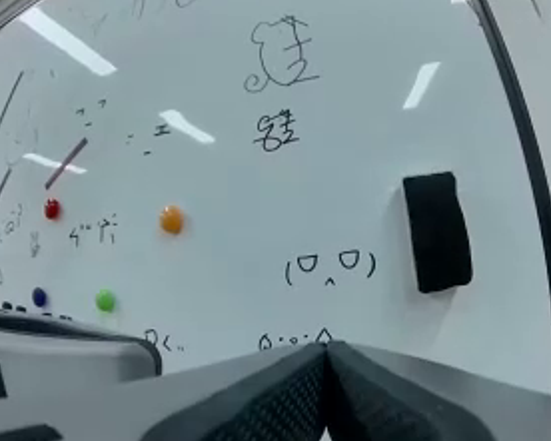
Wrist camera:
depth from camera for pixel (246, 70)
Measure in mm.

340

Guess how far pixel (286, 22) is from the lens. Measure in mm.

331

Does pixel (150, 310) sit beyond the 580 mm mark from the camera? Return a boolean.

false

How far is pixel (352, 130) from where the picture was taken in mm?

304

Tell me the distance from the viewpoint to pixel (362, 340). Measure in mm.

291

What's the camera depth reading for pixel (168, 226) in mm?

345

